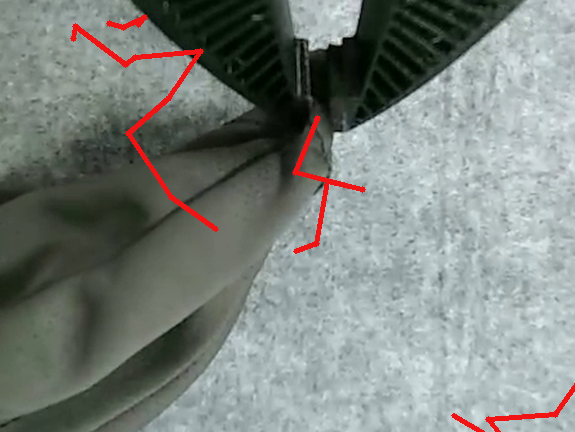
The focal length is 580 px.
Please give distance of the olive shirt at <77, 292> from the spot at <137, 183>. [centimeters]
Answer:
2.6 centimetres
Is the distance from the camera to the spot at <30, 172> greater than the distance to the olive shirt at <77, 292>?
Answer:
Yes
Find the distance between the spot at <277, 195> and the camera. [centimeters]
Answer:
12.5 centimetres
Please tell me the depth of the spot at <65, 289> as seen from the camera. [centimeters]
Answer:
11.8 centimetres
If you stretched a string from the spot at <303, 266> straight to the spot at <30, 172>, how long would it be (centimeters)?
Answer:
6.8 centimetres
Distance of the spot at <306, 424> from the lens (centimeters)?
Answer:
14.1 centimetres
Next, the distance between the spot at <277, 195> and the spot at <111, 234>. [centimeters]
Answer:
3.6 centimetres
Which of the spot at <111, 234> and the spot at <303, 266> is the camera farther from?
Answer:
The spot at <303, 266>
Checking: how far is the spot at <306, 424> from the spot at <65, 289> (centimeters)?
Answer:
6.5 centimetres
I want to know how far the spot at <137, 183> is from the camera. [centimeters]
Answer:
12.7 centimetres
